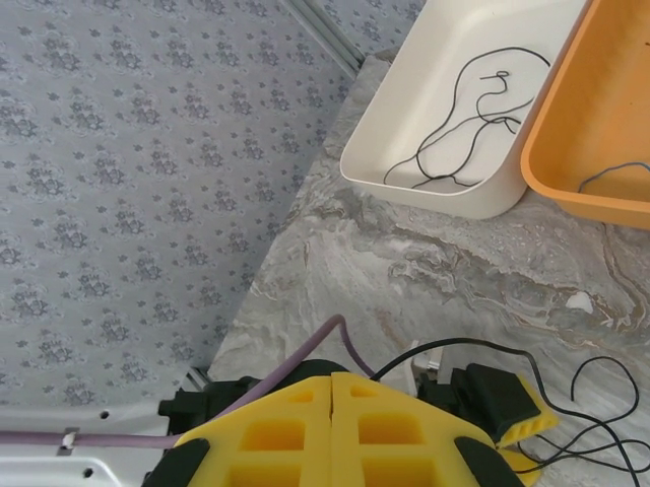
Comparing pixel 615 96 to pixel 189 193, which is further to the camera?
pixel 189 193

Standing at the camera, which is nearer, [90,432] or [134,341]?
[90,432]

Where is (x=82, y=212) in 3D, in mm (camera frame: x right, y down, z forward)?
(-379, -49, 613)

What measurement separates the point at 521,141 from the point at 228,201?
0.531m

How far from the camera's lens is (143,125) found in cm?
64.8

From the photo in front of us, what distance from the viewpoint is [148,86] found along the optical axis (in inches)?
25.36

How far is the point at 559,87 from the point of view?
37.6 cm

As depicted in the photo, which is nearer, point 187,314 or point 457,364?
point 457,364

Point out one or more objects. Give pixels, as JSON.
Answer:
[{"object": "cable", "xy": [480, 342]}]

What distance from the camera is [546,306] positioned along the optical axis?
367mm

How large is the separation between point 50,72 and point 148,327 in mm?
425

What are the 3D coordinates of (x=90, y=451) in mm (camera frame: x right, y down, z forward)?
(-145, 128, 242)

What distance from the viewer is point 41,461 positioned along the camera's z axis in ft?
0.763

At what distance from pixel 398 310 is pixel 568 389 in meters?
0.196

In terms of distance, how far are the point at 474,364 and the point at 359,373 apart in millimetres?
203

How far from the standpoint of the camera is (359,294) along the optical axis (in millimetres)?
538

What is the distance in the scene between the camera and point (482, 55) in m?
0.569

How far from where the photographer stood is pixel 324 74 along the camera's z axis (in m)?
0.848
